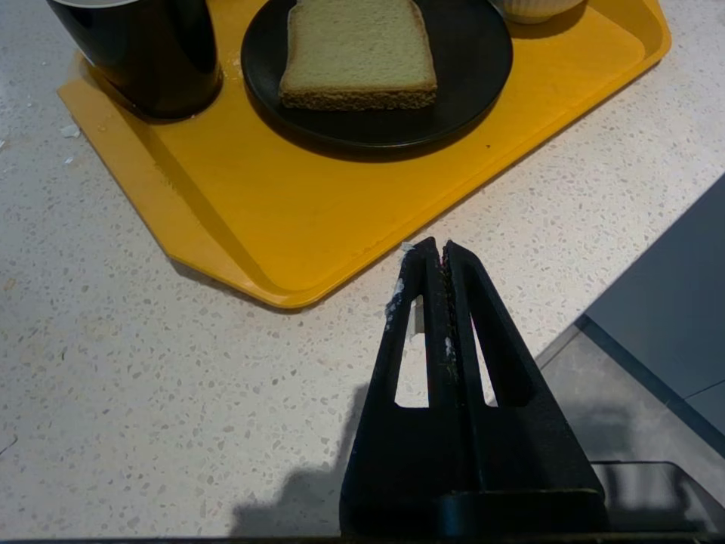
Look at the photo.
range to the surface at (134, 226) (centimetres) = 32.4
point-to-point distance the surface at (197, 437)–the surface at (232, 428) (centimetres) = 1.9
the surface at (334, 363) camera range (centimetres) = 27.3
the surface at (630, 164)–the surface at (223, 203) distance (centimetres) = 27.9
camera-to-surface at (630, 164) distance (centimetres) = 32.9
more remote of the surface at (197, 437) and the surface at (213, 170) = surface at (213, 170)
proximity winner the surface at (223, 203) vs the surface at (232, 428) = surface at (232, 428)
